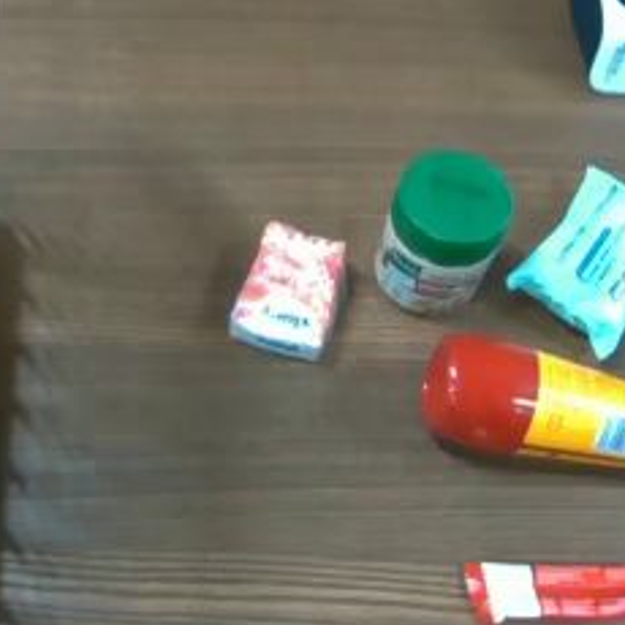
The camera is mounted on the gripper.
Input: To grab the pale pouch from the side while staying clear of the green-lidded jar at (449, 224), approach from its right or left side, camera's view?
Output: right
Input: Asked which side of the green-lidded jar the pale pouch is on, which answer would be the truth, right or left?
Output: right
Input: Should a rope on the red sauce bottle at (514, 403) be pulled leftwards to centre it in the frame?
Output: yes
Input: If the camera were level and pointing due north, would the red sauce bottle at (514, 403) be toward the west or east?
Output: east
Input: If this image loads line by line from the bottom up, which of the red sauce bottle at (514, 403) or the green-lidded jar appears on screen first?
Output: the red sauce bottle
